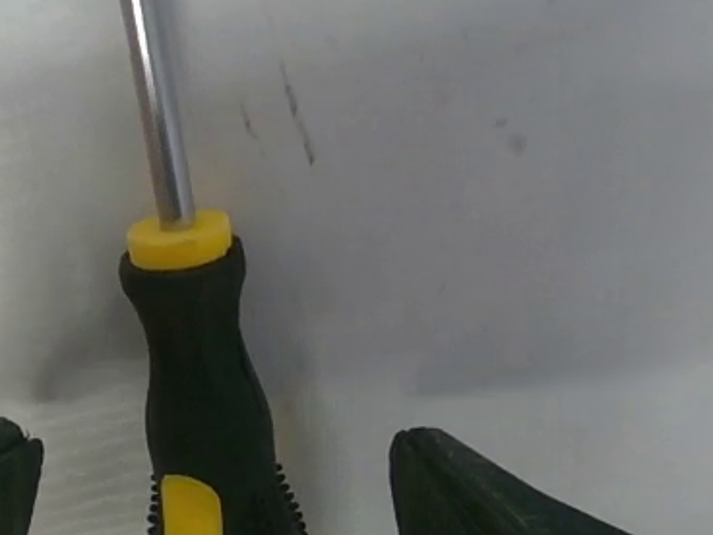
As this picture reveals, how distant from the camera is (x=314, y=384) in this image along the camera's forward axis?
162mm

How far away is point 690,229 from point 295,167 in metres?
0.073

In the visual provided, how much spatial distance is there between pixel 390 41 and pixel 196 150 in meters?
0.036

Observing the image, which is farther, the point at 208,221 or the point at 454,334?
the point at 454,334

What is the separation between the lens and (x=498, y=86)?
145mm

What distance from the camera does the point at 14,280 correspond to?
0.143 m

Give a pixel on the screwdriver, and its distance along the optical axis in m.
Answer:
[188,314], 0.131 m

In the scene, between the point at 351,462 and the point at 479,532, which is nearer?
the point at 479,532

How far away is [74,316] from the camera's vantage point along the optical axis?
0.147 meters

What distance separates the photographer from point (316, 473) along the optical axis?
0.560ft

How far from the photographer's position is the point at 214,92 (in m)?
0.136

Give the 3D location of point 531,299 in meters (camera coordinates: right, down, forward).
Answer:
(0.032, 0.006, 0.162)

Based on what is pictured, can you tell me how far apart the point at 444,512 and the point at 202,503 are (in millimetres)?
46

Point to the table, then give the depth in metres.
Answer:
(673, 218), 0.160 metres

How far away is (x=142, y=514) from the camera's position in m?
0.168

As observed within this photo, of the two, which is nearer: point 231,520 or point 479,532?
point 479,532

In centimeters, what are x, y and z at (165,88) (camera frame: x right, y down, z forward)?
(-3.1, -2.9, 13.4)

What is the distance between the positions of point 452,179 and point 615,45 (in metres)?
0.033

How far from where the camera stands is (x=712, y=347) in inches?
6.83
